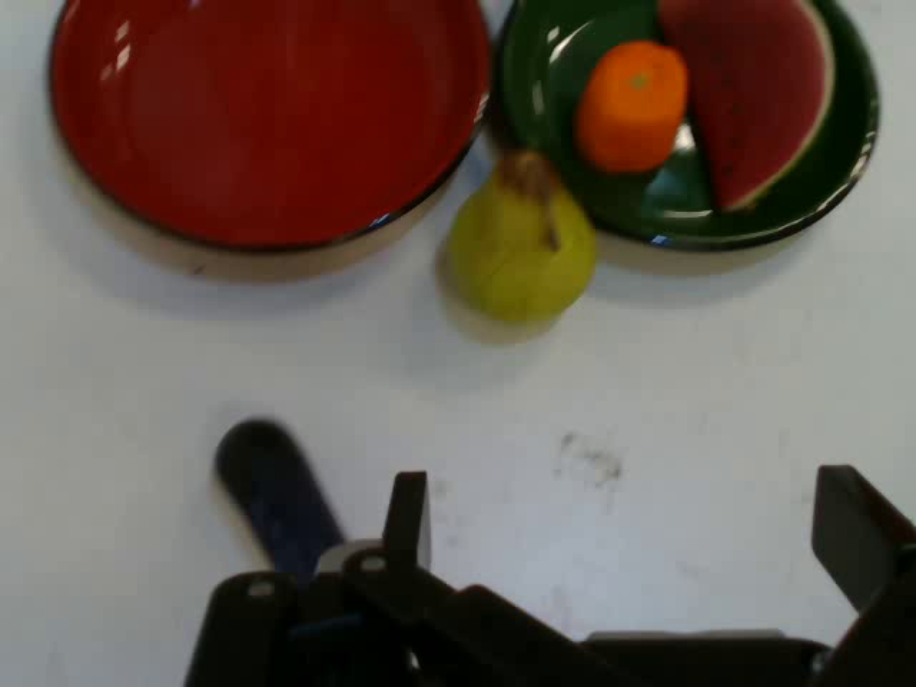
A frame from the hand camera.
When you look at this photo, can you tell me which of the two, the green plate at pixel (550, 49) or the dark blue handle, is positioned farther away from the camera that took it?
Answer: the green plate
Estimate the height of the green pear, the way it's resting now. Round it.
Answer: about 4 inches
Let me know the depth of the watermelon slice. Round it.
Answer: about 20 inches
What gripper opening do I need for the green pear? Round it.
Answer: about 3 inches
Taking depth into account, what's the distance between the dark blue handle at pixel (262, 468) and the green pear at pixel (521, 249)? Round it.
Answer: about 6 inches
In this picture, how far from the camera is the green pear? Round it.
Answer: about 16 inches
